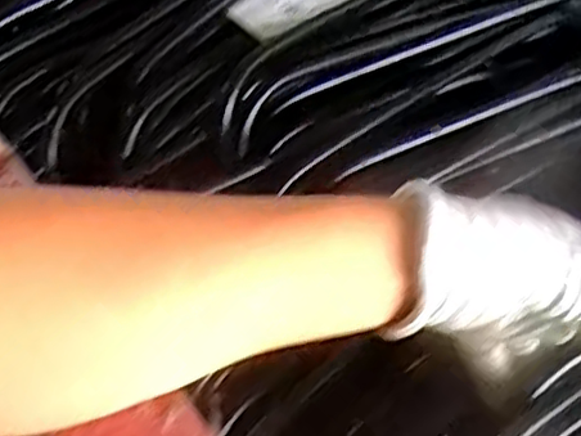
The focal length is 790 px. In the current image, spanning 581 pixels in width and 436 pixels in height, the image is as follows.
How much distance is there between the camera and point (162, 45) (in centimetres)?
50.2

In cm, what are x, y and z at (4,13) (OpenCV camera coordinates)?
(-18.8, -13.4, 51.8)

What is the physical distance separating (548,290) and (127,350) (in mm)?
154

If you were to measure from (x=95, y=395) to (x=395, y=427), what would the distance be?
176 millimetres

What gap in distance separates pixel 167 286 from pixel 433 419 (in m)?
0.172

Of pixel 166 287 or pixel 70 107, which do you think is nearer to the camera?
pixel 166 287

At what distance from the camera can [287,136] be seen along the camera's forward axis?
0.526 metres

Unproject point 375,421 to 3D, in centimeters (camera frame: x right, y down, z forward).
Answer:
(4.1, 9.8, 38.1)

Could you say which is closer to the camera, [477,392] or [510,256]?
[510,256]

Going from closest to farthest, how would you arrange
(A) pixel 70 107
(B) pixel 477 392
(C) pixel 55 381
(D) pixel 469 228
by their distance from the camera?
(C) pixel 55 381 < (D) pixel 469 228 < (B) pixel 477 392 < (A) pixel 70 107

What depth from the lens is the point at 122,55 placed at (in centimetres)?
49.6

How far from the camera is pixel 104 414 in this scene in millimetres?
248

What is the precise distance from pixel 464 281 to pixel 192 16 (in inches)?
12.15

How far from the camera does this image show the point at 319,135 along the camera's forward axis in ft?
1.759

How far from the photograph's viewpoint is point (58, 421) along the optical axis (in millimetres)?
245

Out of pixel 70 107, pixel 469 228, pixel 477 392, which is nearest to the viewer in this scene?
pixel 469 228

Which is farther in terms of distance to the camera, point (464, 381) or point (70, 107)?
point (70, 107)

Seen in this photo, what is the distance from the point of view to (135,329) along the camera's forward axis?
251 millimetres

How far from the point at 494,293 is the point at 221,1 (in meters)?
0.315

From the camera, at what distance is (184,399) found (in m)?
0.256

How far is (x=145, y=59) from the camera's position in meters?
0.494

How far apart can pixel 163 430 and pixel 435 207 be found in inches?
4.55

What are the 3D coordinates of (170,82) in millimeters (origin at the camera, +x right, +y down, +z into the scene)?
(-75, -84, 489)
